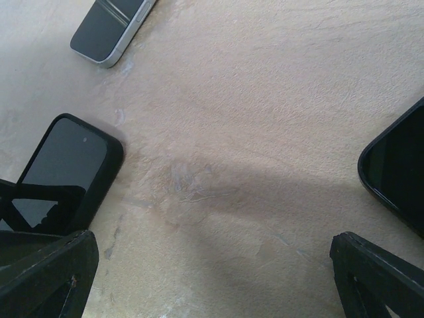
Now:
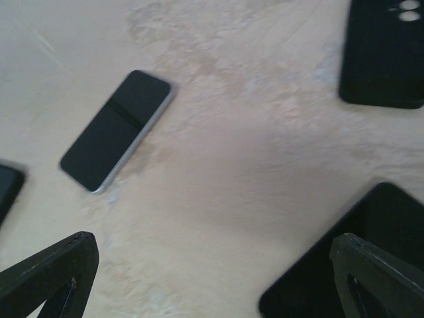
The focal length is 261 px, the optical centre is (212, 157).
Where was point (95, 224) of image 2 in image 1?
[107, 101]
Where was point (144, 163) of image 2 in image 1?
[166, 16]
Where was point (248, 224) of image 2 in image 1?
[327, 51]
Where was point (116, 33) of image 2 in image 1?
out of view
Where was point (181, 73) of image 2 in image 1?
out of view
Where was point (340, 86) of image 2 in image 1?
out of view
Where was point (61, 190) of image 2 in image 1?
[73, 74]
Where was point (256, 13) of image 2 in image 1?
out of view
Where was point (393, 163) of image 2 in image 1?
out of view
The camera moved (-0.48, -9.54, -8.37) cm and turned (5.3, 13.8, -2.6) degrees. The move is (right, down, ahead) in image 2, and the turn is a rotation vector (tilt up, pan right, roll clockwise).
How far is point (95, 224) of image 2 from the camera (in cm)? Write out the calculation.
Match in image 1: (107, 101)
Lens distortion: small
Without the rotation = (107, 101) rotated by (-5.3, -13.8, 2.6) degrees = (30, 113)
Shift in y = 113 − 224 = -111 px
Pixels from centre = 113 − 157 = -44 px
Depth = (focal length × move down − pixels from centre × move ahead) / shift = (261 × (-9.54) − (-44) × (-8.37)) / (-111) = (-2489.94 − 368.28) / (-111) = -2858.22 / (-111) = 25.7 cm
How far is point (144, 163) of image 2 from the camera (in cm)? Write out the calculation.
Match in image 1: (166, 16)
Lens distortion: small
Without the rotation = (166, 16) rotated by (-5.3, -13.8, 2.6) degrees = (107, 34)
Shift in y = 34 − 163 = -129 px
Pixels from centre = 34 − 157 = -123 px
Depth = (focal length × move down − pixels from centre × move ahead) / shift = (261 × (-9.54) − (-123) × (-8.37)) / (-129) = (-2489.94 − 1029.51) / (-129) = -3519.45 / (-129) = 27.3 cm
